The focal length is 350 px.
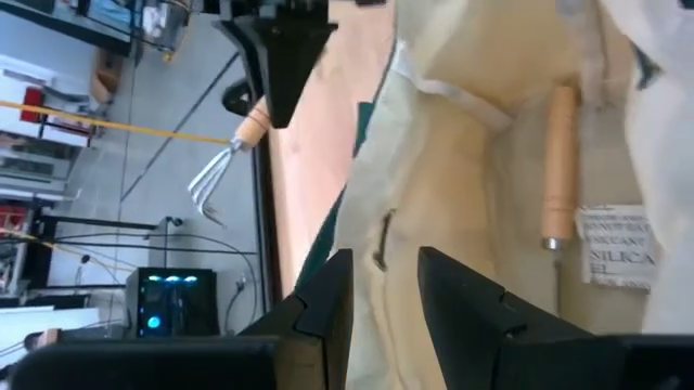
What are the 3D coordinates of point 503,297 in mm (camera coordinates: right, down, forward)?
(32, 20, 72)

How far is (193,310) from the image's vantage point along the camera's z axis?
222.5 cm

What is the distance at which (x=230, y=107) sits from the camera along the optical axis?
55.8 centimetres

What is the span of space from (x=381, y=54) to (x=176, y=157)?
11.210ft

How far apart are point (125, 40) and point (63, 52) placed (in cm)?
96.7

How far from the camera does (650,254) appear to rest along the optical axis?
186mm

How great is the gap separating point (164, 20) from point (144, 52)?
3.720ft

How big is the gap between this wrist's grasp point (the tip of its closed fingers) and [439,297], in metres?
0.027

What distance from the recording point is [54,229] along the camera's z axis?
2.459 metres

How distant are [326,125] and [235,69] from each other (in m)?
2.637

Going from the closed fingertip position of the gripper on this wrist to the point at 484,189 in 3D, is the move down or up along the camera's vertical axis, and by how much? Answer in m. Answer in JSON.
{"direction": "up", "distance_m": 0.026}

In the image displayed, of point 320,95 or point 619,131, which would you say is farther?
point 320,95

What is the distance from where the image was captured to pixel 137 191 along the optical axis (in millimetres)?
4067

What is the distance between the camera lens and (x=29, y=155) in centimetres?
477.4

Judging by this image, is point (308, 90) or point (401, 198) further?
point (308, 90)

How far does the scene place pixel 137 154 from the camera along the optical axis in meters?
4.350

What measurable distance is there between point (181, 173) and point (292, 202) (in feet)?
10.159

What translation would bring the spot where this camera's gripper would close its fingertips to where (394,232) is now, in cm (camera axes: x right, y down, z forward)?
(1.2, -0.2, 6.9)

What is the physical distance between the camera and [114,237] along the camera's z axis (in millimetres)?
3355

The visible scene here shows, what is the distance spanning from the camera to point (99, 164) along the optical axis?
5.258 metres

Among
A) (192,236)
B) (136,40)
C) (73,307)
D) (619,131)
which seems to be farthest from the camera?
(136,40)

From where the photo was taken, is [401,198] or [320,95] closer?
[401,198]

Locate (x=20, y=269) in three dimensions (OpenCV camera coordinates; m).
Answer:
(-2.037, 0.437, 2.148)

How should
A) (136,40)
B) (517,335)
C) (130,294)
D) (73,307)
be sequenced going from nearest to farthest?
(517,335), (130,294), (73,307), (136,40)

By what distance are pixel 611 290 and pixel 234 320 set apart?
2.210 metres

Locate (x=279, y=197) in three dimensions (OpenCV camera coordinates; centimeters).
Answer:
(-9.2, -0.1, 45.6)

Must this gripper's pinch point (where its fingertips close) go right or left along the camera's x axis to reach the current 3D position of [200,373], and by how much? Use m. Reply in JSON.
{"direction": "left", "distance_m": 0.026}
